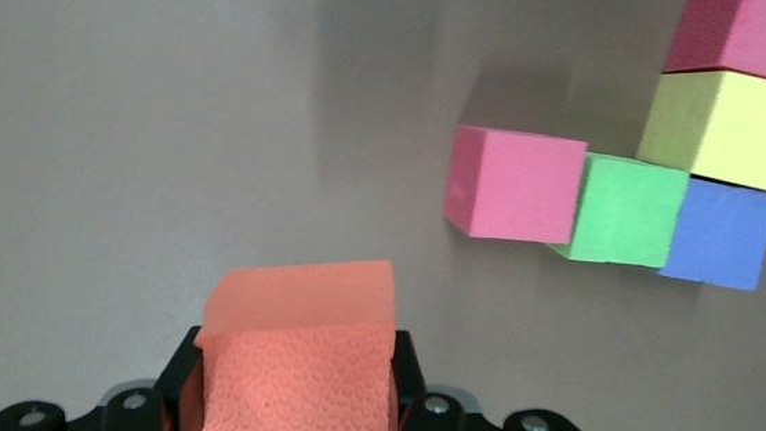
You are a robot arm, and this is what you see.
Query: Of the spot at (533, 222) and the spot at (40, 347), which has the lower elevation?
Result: spot at (40, 347)
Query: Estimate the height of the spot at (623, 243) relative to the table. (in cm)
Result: 5.9
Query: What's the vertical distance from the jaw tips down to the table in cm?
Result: 19.1
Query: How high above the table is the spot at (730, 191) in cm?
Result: 6.1
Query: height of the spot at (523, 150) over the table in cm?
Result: 5.7
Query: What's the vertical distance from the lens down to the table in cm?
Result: 34.4
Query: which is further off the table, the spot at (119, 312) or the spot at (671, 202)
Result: spot at (671, 202)
